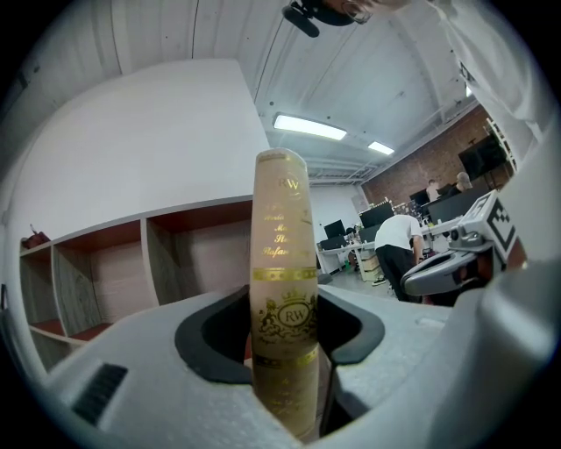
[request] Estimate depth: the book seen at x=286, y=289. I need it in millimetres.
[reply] Around 78 millimetres.
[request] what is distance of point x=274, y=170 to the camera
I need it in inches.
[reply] Around 4.0 inches.
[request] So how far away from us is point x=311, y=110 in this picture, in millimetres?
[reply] Around 1663 millimetres.
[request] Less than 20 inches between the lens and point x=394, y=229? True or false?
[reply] False.
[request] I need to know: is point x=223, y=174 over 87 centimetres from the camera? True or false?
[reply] False.
